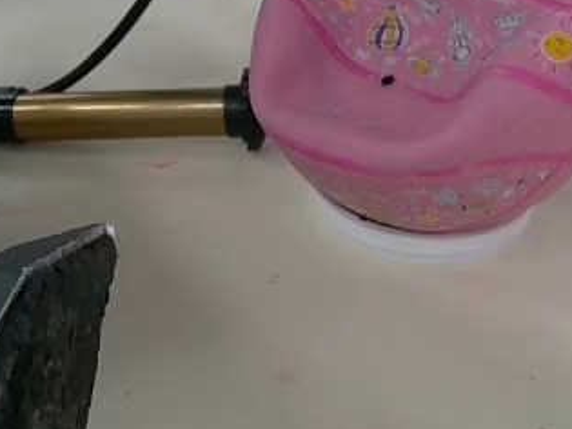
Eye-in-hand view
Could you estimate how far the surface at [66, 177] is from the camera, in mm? 390 millimeters.
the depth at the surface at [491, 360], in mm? 271 millimeters.
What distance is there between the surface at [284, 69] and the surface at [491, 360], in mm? 154 millimeters.
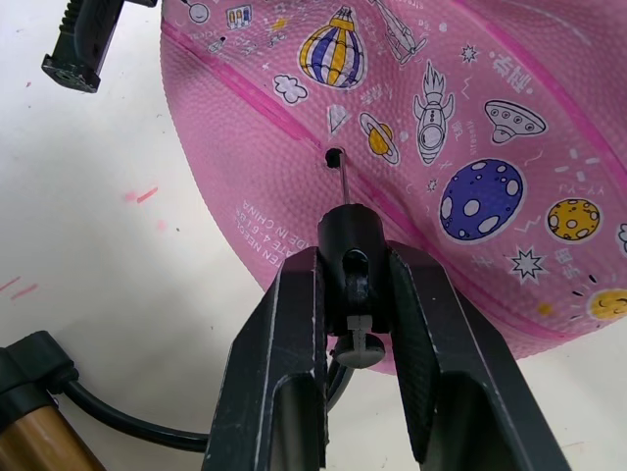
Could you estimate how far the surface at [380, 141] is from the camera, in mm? 120 millimeters.
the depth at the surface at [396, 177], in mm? 121 millimeters.
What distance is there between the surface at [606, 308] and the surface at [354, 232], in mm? 57 millimeters.
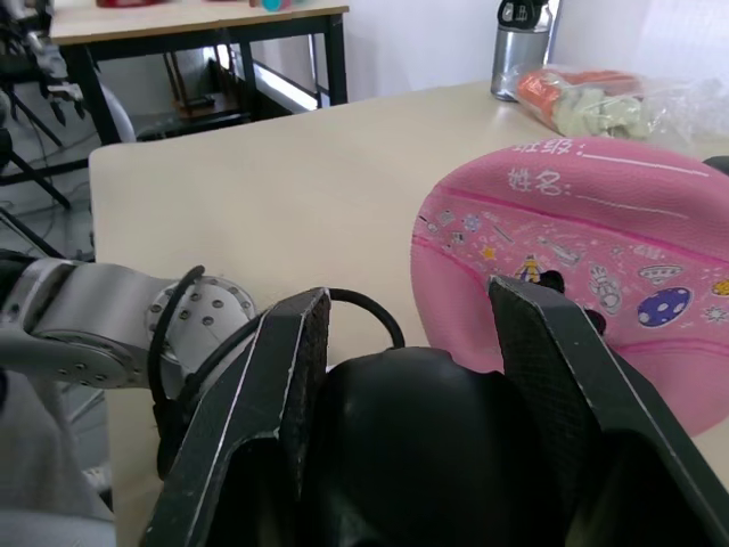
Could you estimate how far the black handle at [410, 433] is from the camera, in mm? 67 millimeters.
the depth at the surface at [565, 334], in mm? 68 millimeters.
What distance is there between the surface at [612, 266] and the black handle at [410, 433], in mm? 186 millimeters.
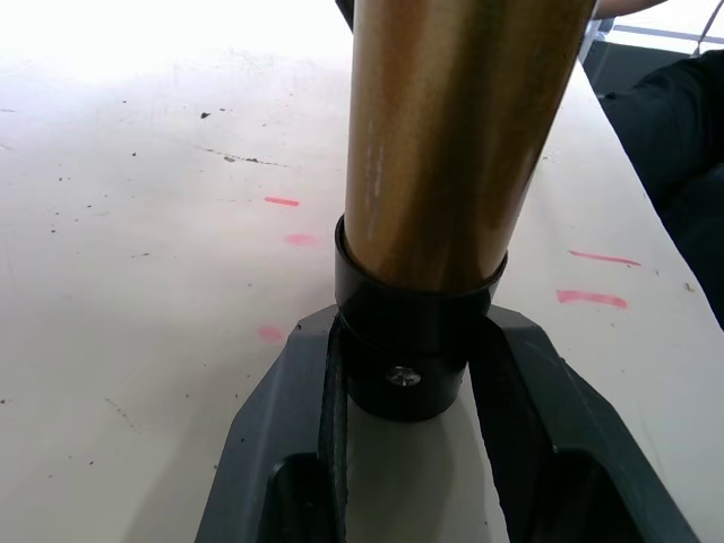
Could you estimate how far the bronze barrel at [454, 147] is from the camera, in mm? 58 millimeters.
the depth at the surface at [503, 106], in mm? 55 millimeters.
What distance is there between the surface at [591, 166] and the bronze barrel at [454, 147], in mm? 152 millimeters.
